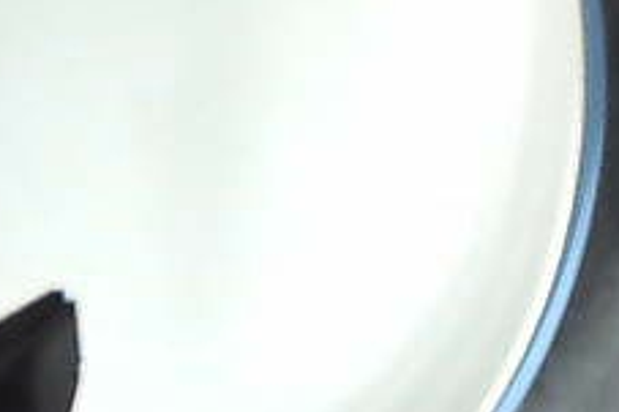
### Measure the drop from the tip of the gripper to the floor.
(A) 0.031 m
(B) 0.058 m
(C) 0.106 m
C

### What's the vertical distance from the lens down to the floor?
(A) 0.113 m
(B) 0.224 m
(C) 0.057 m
B

